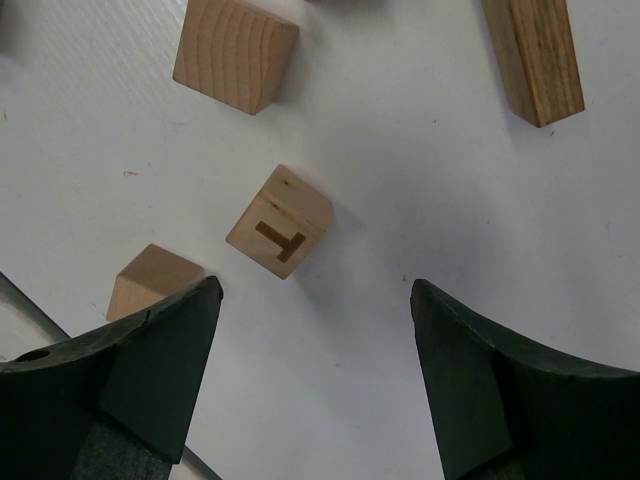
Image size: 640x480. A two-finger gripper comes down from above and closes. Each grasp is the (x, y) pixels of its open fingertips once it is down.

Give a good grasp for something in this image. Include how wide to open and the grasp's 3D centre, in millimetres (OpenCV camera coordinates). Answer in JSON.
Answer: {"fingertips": [[235, 176], [333, 247]], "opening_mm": 53, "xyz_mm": [-19, -11, 172]}

